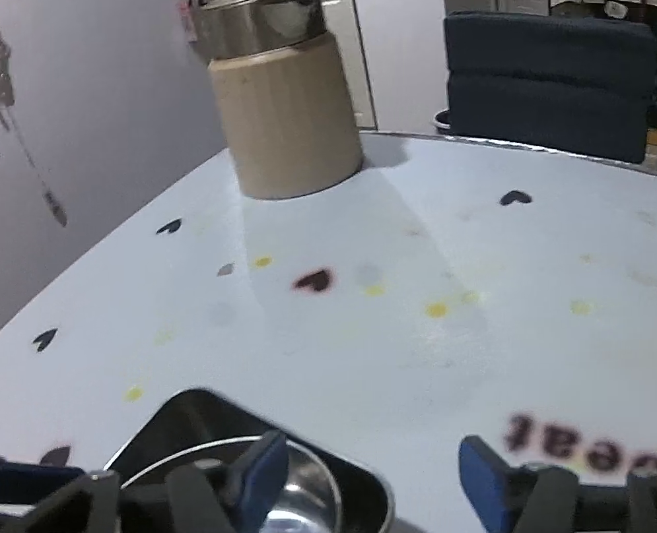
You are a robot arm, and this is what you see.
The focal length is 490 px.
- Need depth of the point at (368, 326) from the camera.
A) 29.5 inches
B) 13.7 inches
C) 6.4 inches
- B
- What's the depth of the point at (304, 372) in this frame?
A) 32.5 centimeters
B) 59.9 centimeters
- A
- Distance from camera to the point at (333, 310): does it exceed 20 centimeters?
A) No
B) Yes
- B
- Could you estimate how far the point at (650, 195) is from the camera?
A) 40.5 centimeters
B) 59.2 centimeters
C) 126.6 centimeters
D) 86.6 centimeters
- A
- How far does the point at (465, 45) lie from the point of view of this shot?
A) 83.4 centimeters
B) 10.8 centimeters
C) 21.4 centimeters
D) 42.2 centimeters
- A
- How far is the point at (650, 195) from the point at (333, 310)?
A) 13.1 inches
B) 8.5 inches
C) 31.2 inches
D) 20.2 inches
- A
